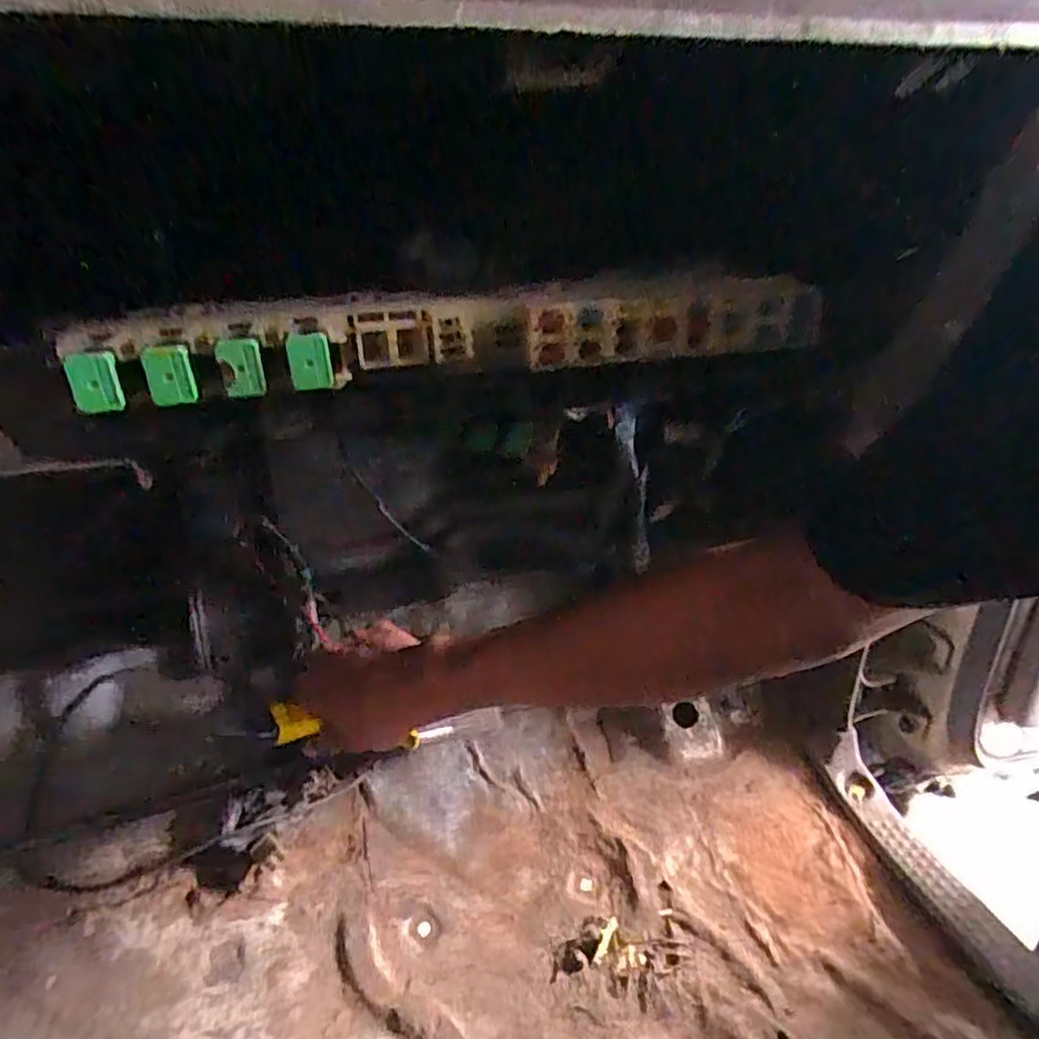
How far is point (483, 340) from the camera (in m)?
0.263
